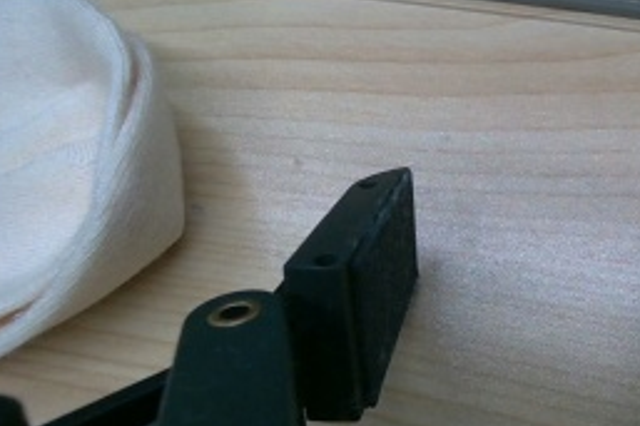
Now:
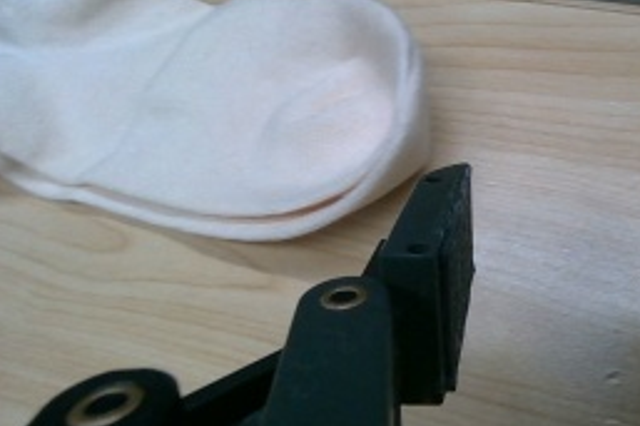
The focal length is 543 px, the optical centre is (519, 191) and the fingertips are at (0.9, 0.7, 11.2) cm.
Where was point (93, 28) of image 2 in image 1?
out of view
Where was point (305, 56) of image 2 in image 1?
[10, 79]
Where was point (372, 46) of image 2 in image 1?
[100, 68]
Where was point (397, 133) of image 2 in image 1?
[103, 203]
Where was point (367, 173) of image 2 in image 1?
[59, 271]
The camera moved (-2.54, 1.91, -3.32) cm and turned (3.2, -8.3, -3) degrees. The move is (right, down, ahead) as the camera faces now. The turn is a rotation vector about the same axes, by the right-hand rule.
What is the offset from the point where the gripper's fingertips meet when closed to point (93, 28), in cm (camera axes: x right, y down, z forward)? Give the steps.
Match in image 1: out of view, so can't triangulate
Estimated depth: about 19.2 cm
Right of the camera = (x - centre x) * depth / focal length = (93 - 519) * 19.2 / 543 = -15.1 cm
Down from the camera = (y - centre y) * depth / focal length = (28 - 191) * 19.2 / 543 = -5.8 cm
From the fingertips = (right, down, depth) - fingertips = (-15.1, -5.8, 19.2) - (0.9, 0.7, 11.2) = (-16.0, -6.5, 8.0) cm
Would the fingertips close on that exact spot? no
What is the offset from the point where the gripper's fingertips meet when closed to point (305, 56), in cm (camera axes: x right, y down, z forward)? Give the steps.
Match in image 1: (10, 79)
Lens distortion: small
With the camera's turn undone = (10, 79) rotated by (-3.2, 8.3, 3) degrees = (150, 99)
Disparity in x = 150 - 305 = -155 px
Pixels from centre = 150 - 519 = -369 px
Depth = (focal length * move right - pixels from centre * move ahead) / disparity = (543 * (-2.54) - (-369) * (-3.32)) / (-155) = (-1379.22 - 1225.08) / (-155) = -2604.3 / (-155) = 16.8 cm
Right of the camera = (x - centre x) * depth / focal length = (305 - 519) * 16.8 / 543 = -6.6 cm
Down from the camera = (y - centre y) * depth / focal length = (56 - 191) * 16.8 / 543 = -4.2 cm
From the fingertips = (right, down, depth) - fingertips = (-6.6, -4.2, 16.8) - (0.9, 0.7, 11.2) = (-7.5, -4.9, 5.6) cm
Would the fingertips close on that exact spot? no
